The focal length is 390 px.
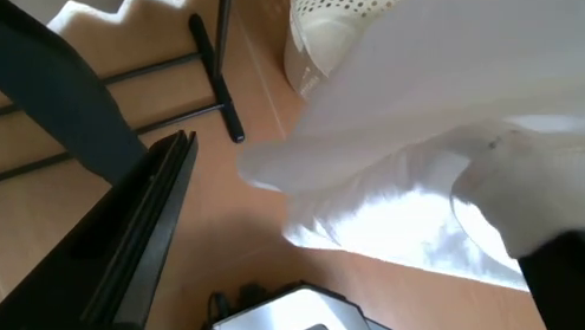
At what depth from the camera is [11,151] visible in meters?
1.057

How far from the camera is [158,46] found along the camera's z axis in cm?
117.4

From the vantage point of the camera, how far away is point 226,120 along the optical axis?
46.55 inches

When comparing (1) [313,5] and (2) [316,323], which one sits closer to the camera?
(2) [316,323]

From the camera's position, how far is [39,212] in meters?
1.054

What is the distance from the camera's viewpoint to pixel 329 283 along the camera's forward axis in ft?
3.920

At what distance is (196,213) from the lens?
1.137 m

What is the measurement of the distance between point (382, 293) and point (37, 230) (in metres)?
1.011

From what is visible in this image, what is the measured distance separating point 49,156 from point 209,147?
1.410 ft

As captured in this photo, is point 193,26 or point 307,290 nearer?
point 307,290

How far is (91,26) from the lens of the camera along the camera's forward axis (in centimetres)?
113.8

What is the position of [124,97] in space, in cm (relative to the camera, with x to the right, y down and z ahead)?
(-48.4, -19.6, 113.2)

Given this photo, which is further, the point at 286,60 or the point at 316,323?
the point at 286,60

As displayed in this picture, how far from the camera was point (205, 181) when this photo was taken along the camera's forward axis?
1.157m

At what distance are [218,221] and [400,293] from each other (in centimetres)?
62.8

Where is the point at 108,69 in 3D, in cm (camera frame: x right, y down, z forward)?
(-53.5, -28.0, 113.6)

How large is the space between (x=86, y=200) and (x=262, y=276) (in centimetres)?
53.7

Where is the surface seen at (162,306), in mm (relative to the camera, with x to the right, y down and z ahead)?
(-357, 391, 1083)

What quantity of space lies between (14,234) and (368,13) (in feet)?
3.892

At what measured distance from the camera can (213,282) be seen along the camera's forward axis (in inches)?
44.02

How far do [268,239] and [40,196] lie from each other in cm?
63.1
